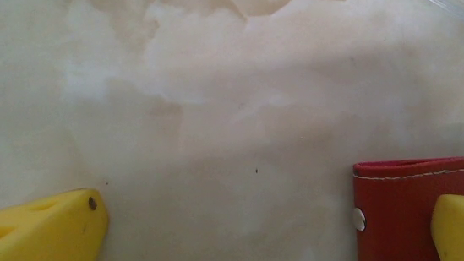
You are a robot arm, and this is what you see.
Prompt: Give the two-axis move, ignoring depth, that centers the gripper on the red wallet at pixel <397, 193>. Report lengths in millimetres.
Response: That's 38 mm right and 2 mm up.

Prompt: What is the distance between the camera and the red wallet at pixel <397, 193>, in millimetres?
Response: I'd say 96 mm.

